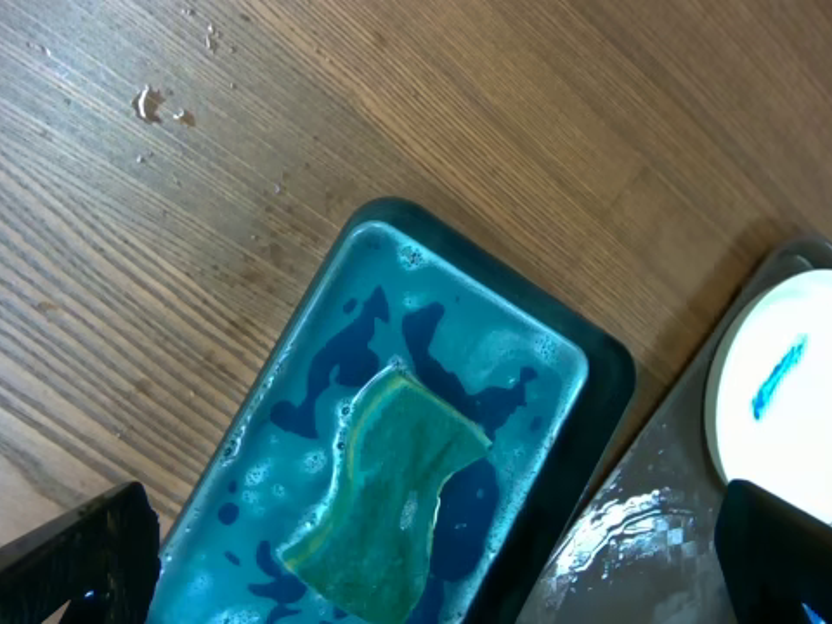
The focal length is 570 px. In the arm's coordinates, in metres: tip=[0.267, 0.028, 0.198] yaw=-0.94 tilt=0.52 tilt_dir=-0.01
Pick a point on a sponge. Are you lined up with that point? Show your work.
Sponge: pixel (357, 557)
Going straight down, the gripper lands at: (306, 359)
Gap right in the image ≈ 0.023 m
Gap up in the image ≈ -0.100 m
Image right, in the arm's axes = (cos(yaw), sin(yaw)) = (cos(-0.94), sin(-0.94)) = (0.590, -0.808)
Image up, in the arm's axes = (-sin(yaw), cos(yaw)) = (0.808, 0.590)
Move = gap right × image right + gap up × image up = 0.023 × (0.590, -0.808) + (-0.100) × (0.808, 0.590) = (-0.067, -0.078) m
New position = tip + move = (0.267, 0.028) + (-0.067, -0.078) = (0.200, -0.050) m
Distance to move = √((-0.067)² + (-0.078)²) = 0.103 m
Lined up (within 0.02 m)? 0.103 ≥ 0.02, so no
